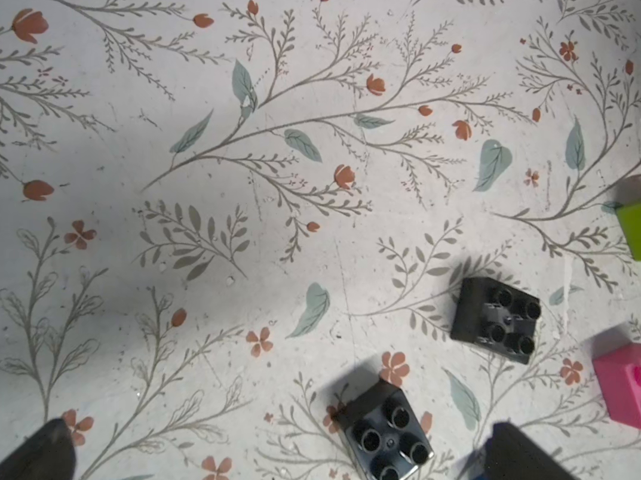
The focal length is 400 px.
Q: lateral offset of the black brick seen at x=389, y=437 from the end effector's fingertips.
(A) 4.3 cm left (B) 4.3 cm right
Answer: (B)
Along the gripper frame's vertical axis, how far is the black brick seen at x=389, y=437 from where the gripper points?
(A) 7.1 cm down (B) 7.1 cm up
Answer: (A)
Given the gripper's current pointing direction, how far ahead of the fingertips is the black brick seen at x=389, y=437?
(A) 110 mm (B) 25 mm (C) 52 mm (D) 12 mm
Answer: (C)
